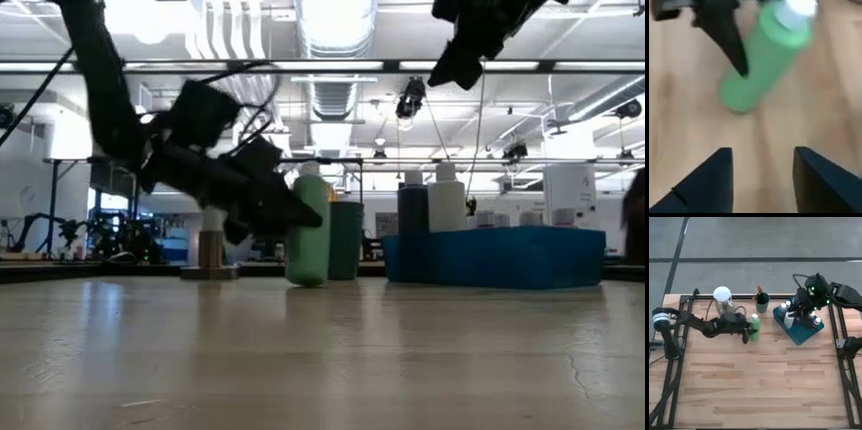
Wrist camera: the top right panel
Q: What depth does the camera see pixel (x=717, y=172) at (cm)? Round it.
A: I'd estimate 8 centimetres.
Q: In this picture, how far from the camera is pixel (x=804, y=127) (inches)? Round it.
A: 16 inches.
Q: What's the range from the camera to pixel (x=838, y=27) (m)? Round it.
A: Estimated at 0.46 metres.
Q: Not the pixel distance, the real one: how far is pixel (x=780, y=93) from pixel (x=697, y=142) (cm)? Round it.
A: roughly 11 centimetres
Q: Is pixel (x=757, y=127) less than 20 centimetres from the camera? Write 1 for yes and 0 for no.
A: 0
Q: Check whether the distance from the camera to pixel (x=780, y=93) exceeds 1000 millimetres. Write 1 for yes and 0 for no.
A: 0
